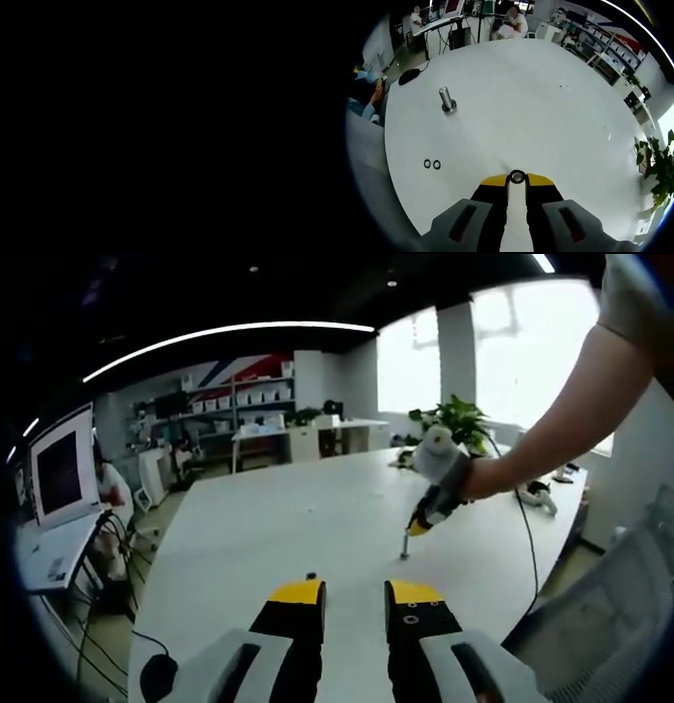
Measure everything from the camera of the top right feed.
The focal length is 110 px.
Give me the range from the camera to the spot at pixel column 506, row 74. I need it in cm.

33.4

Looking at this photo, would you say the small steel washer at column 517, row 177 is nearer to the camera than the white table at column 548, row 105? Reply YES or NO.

YES

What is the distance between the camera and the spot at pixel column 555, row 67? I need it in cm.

43.2

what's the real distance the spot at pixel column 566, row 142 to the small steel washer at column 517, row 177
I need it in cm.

17.7

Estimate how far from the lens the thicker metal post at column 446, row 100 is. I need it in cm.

19.4

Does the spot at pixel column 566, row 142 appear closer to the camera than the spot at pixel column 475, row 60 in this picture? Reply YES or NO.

YES

